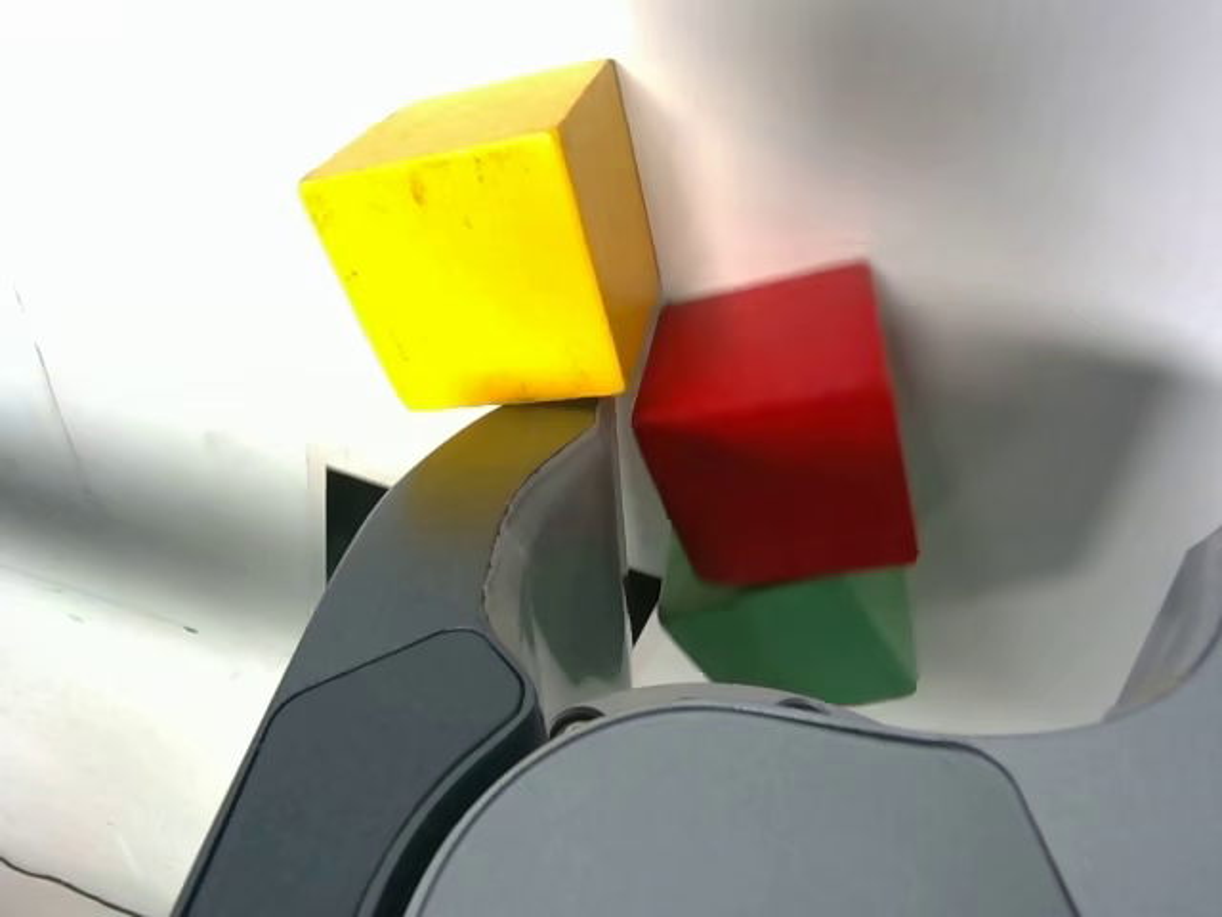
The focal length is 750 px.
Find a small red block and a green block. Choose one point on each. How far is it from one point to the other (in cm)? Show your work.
Small red block: pixel (781, 425), depth ≈ 11.4 cm
Green block: pixel (812, 627), depth ≈ 14.0 cm
Difference in the image plane ≈ 3.9 cm
Depth difference = 14.0 - 11.4 = 2.6 cm
Distance = √(difference in the image plane² + depth difference²) = √(3.9² + 2.6²) = 4.7 cm
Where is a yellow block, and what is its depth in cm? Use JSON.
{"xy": [482, 235], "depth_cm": 10.0}
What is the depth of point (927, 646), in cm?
19.9
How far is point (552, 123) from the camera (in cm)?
9.3
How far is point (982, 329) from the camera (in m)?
0.14
